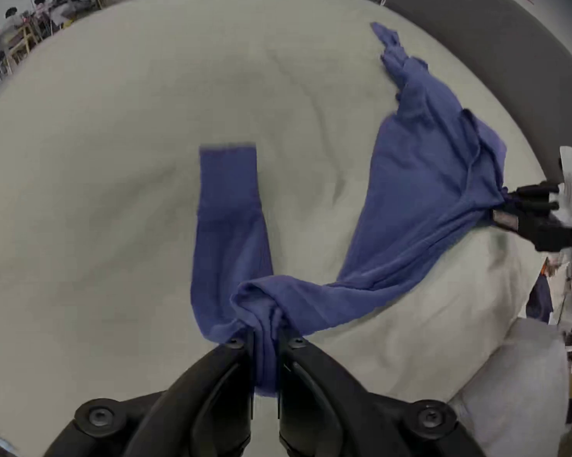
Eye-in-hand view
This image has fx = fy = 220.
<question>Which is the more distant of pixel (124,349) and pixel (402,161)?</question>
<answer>Between pixel (124,349) and pixel (402,161), the one lying at greater depth is pixel (402,161).</answer>
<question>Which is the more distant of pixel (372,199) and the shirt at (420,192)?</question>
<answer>Between pixel (372,199) and the shirt at (420,192), the one lying at greater depth is pixel (372,199).</answer>
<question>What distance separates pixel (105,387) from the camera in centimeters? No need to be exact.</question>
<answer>In camera coordinates, pixel (105,387) has a depth of 10 cm.</answer>
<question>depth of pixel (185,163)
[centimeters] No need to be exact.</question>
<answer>Pixel (185,163) is at a depth of 17 cm.</answer>
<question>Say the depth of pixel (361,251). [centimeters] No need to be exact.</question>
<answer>Pixel (361,251) has a depth from the camera of 17 cm.</answer>
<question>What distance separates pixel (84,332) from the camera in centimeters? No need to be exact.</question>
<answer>The camera sees pixel (84,332) at a depth of 11 cm.</answer>
